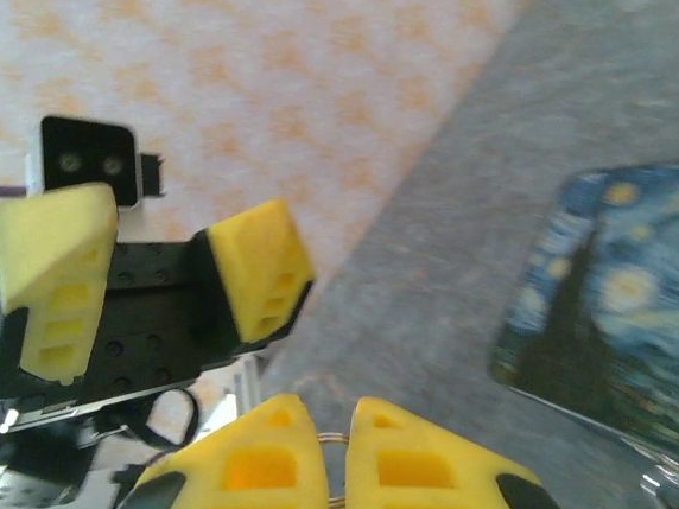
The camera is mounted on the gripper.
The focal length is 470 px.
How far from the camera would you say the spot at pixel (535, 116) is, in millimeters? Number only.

451

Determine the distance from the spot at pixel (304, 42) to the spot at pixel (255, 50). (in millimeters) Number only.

66

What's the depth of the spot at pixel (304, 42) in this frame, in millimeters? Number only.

610

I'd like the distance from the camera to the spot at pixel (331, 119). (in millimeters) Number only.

651

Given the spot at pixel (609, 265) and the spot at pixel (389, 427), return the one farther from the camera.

spot at pixel (609, 265)

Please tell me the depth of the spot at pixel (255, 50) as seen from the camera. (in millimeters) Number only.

598

